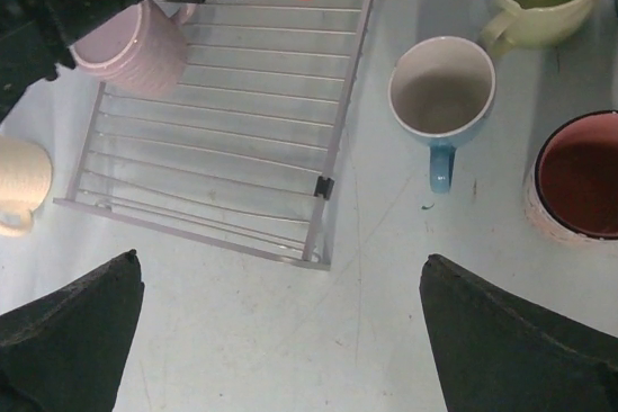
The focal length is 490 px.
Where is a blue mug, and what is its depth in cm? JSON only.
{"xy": [441, 89], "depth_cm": 45.2}
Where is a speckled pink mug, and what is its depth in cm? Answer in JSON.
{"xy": [605, 190], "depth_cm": 41.3}
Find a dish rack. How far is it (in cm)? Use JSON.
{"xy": [206, 166], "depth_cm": 57.0}
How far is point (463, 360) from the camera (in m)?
0.115
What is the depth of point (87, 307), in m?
0.108
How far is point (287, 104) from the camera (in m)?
0.541
